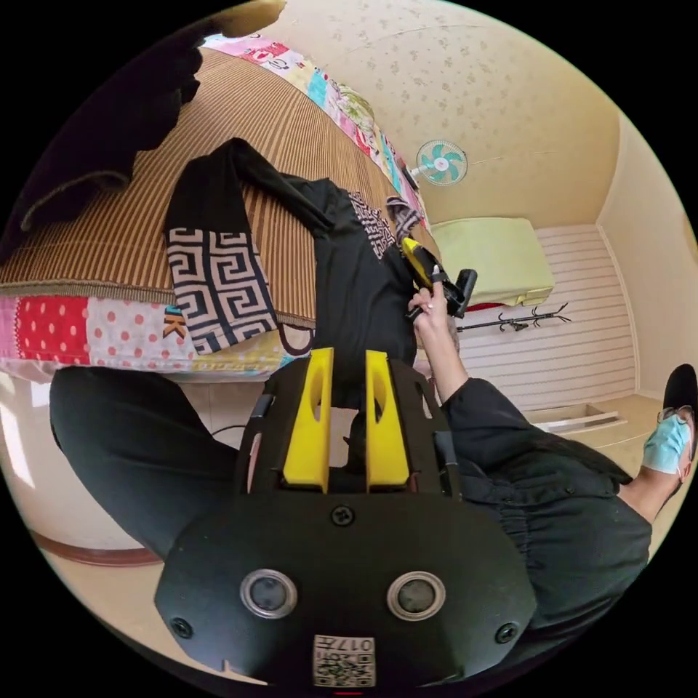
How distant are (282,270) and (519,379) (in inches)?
113.97

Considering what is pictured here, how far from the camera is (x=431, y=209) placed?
192.0 centimetres

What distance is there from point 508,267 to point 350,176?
2.21 m

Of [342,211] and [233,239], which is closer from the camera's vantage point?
[233,239]

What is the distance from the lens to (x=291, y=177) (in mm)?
321

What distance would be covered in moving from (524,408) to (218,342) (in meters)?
3.07

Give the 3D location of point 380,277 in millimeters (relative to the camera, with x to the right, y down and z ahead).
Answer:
(79, -216, 544)

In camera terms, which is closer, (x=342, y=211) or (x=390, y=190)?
(x=342, y=211)

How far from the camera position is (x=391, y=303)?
57.8 centimetres

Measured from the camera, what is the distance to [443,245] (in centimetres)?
213.9

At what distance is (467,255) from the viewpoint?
6.582 feet

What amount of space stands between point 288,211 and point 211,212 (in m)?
0.18

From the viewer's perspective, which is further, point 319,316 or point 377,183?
point 377,183

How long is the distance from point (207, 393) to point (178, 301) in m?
0.83

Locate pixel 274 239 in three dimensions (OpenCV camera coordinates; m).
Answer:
(-0.128, -0.189, 0.292)

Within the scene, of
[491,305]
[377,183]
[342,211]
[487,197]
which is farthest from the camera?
[491,305]

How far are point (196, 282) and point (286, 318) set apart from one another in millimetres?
142

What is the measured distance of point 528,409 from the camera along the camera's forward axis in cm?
199.7

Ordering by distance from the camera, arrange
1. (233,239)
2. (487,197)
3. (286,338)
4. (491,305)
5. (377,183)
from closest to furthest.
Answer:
(233,239) < (286,338) < (377,183) < (487,197) < (491,305)

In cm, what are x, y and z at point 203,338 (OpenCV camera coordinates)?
(-15.6, -1.8, 18.2)

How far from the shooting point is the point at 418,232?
107.5 centimetres

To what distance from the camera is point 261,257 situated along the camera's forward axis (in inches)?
10.59

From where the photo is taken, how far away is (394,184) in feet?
3.03
